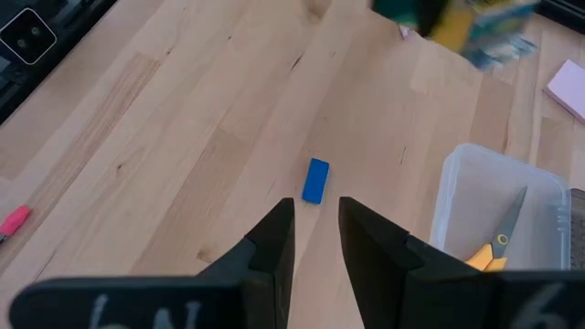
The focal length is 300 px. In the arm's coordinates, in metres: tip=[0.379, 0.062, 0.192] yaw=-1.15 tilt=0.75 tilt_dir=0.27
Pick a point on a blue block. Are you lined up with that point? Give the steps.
Blue block: pixel (315, 180)
Spot straight below the gripper: (273, 256)
Offset right in the picture ≈ 0.044 m
Offset up in the picture ≈ 0.079 m
Picture right, in the arm's axes = (cos(yaw), sin(yaw)) = (cos(-1.15), sin(-1.15)) = (0.408, -0.913)
Picture up, in the arm's axes = (-sin(yaw), cos(yaw)) = (0.913, 0.408)
Move = offset right * picture right + offset up * picture up = 0.044 * (0.408, -0.913) + 0.079 * (0.913, 0.408) = (0.090, -0.008) m
Target = tip + move = (0.379, 0.062) + (0.090, -0.008) = (0.469, 0.054) m
Length of the move = sqrt(0.090^2 + (-0.008)^2) = 0.090 m
Lined up (within 0.02 m)? 0.090 >= 0.02, so no
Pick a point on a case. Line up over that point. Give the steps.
Case: pixel (457, 196)
Spot straight below the gripper: (273, 256)
Offset right in the picture ≈ 0.211 m
Offset up in the picture ≈ 0.068 m
Picture right, in the arm's axes = (cos(yaw), sin(yaw)) = (cos(-1.15), sin(-1.15)) = (0.408, -0.913)
Picture up, in the arm's axes = (-sin(yaw), cos(yaw)) = (0.913, 0.408)
Move = offset right * picture right + offset up * picture up = 0.211 * (0.408, -0.913) + 0.068 * (0.913, 0.408) = (0.148, -0.165) m
Target = tip + move = (0.379, 0.062) + (0.148, -0.165) = (0.527, -0.103) m
Length of the move = sqrt(0.148^2 + (-0.165)^2) = 0.222 m
Lined up before moving (within 0.02 m)? 0.222 >= 0.02, so no
